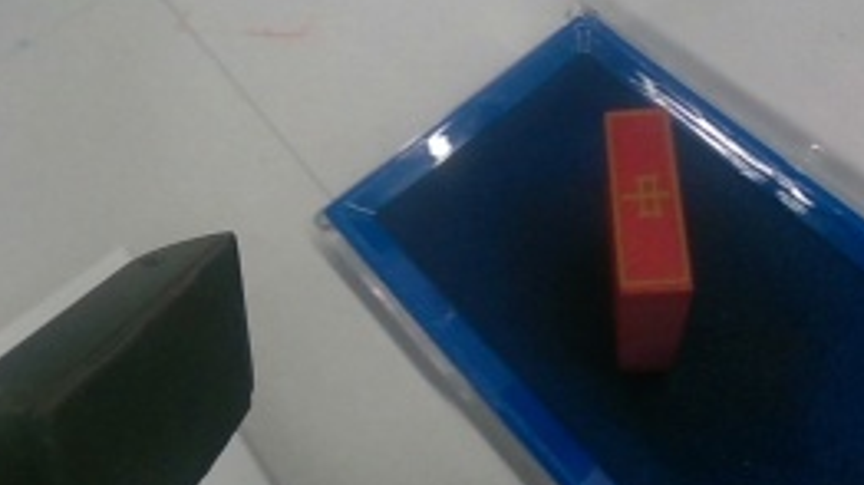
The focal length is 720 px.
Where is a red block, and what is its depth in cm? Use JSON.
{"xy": [644, 232], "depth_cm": 10.5}
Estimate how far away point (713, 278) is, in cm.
14.6
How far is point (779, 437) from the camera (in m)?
0.130
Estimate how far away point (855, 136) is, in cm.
17.5
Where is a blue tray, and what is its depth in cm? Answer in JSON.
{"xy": [486, 133], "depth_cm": 16.8}
